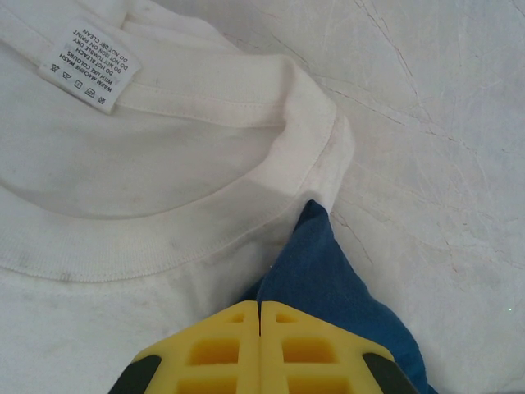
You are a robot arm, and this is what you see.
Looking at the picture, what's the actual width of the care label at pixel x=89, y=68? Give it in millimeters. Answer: 28 millimeters.
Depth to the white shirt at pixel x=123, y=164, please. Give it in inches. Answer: 4.6 inches.
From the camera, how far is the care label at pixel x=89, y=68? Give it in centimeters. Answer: 11.5 centimeters.
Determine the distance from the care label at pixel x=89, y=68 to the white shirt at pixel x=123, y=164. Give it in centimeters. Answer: 3.7 centimeters.
